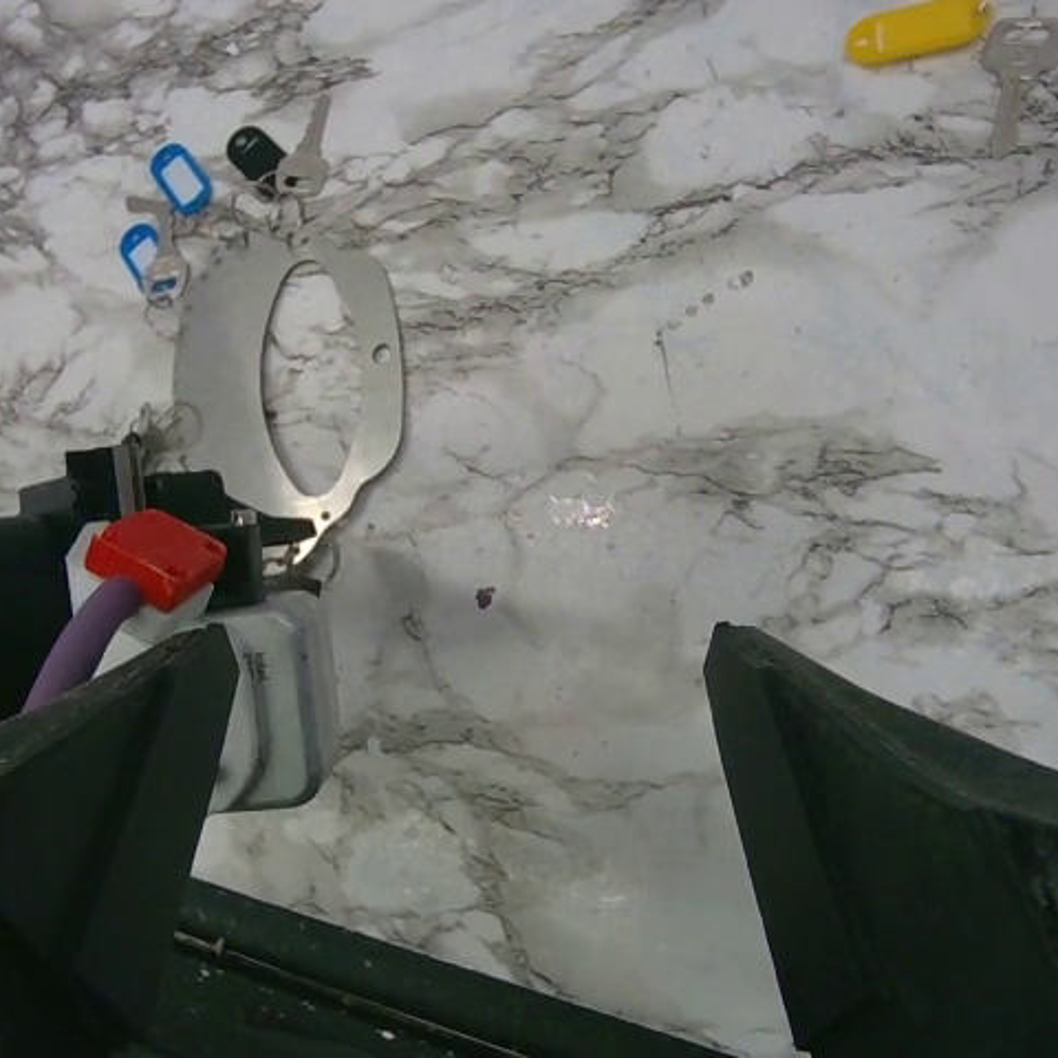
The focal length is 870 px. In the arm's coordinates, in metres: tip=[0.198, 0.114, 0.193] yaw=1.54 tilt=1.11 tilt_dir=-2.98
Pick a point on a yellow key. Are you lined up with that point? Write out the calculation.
Yellow key: pixel (884, 38)
Spot straight below the gripper: (666, 681)
Gap right in the image ≈ 0.096 m
Gap up in the image ≈ 0.235 m
Image right, in the arm's axes = (cos(yaw), sin(yaw)) = (cos(1.54), sin(1.54)) = (0.031, 1.000)
Image up, in the arm's axes = (-sin(yaw), cos(yaw)) = (-1.000, 0.031)
Move = gap right × image right + gap up × image up = 0.096 × (0.031, 1.000) + 0.235 × (-1.000, 0.031) = (-0.232, 0.103) m
New position = tip + move = (0.198, 0.114) + (-0.232, 0.103) = (-0.034, 0.217) m
Distance to move = √((-0.232)² + 0.103²) = 0.254 m
Lined up (within 0.02 m)? 0.254 ≥ 0.02, so no
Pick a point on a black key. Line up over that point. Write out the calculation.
Black key: pixel (254, 153)
Spot straight below the gripper: (666, 681)
Gap right in the image ≈ -0.187 m
Gap up in the image ≈ 0.259 m
Image right, in the arm's axes = (cos(yaw), sin(yaw)) = (cos(1.54), sin(1.54)) = (0.031, 1.000)
Image up, in the arm's axes = (-sin(yaw), cos(yaw)) = (-1.000, 0.031)
Move = gap right × image right + gap up × image up = -0.187 × (0.031, 1.000) + 0.259 × (-1.000, 0.031) = (-0.265, -0.179) m
New position = tip + move = (0.198, 0.114) + (-0.265, -0.179) = (-0.067, -0.065) m
Distance to move = √((-0.265)² + (-0.179)²) = 0.320 m
Lined up already (within 0.02 m)? 0.320 ≥ 0.02, so no
